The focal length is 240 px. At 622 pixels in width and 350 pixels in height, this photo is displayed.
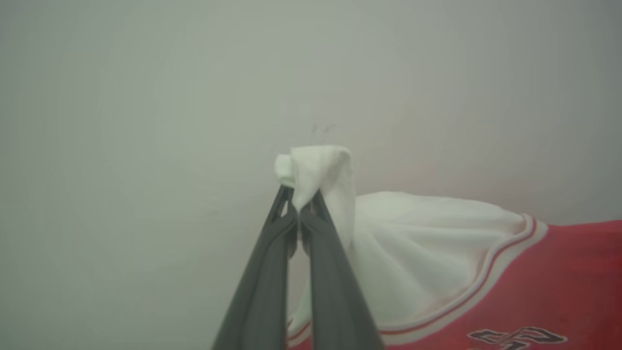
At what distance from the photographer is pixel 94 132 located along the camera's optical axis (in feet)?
0.804

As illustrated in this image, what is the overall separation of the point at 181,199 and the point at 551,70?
45.9 centimetres

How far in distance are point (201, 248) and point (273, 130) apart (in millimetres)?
177

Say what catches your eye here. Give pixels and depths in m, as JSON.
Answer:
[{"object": "plain pale wall", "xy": [146, 97], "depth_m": 0.237}]

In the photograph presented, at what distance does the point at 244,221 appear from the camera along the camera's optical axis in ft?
0.942

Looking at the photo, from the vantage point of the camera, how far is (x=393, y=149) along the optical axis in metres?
0.263

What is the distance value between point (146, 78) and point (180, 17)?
6.8 cm

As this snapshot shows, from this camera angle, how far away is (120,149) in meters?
0.252

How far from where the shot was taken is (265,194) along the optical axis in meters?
0.276

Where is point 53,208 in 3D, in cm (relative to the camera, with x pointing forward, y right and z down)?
(26.8, -30.4, 5.0)

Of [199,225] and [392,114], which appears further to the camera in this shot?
[199,225]

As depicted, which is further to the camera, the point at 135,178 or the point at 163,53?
the point at 135,178

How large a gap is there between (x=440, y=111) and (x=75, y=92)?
0.376 meters

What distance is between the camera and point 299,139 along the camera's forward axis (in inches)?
10.06

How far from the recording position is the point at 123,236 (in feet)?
0.927

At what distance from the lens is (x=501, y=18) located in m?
0.232

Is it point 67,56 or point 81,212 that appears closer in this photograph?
point 67,56

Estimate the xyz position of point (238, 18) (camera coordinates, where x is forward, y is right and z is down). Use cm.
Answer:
(22.1, -6.6, -13.8)
